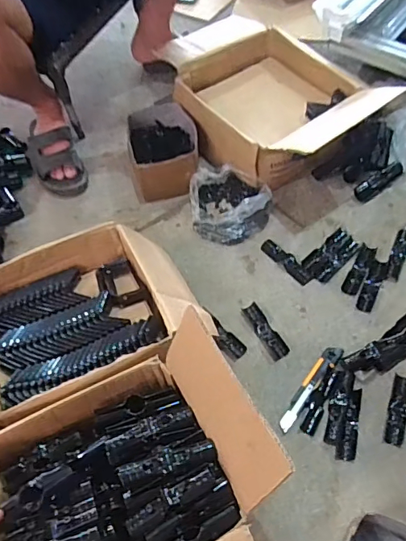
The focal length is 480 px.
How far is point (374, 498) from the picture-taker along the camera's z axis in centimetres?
72.2

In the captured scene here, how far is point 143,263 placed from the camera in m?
0.869

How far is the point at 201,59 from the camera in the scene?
1230 millimetres

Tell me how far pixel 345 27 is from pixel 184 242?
586 millimetres

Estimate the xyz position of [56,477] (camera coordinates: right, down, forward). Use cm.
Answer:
(-20.9, 29.7, 65.7)

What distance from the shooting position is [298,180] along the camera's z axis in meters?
1.150

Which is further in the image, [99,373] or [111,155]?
[111,155]

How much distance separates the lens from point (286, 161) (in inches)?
42.87

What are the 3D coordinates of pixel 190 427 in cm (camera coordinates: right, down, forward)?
(-1.8, 22.6, 66.8)

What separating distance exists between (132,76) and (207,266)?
0.684 meters

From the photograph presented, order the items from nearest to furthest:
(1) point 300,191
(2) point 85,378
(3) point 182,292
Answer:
(2) point 85,378, (3) point 182,292, (1) point 300,191

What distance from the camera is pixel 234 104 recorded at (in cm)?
116.9

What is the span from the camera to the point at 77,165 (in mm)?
1222

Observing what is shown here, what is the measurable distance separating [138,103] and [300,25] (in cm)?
55.3

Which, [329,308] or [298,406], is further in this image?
[329,308]

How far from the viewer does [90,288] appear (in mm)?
938

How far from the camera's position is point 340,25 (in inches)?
45.38

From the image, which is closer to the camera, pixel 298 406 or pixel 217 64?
pixel 298 406

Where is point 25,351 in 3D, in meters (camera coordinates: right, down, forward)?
(-0.315, 0.147, 0.857)

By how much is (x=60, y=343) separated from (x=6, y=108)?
2.664ft

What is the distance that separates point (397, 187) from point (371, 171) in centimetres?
7.4

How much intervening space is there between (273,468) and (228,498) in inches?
4.24

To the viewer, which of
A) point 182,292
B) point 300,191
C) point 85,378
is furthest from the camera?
point 300,191
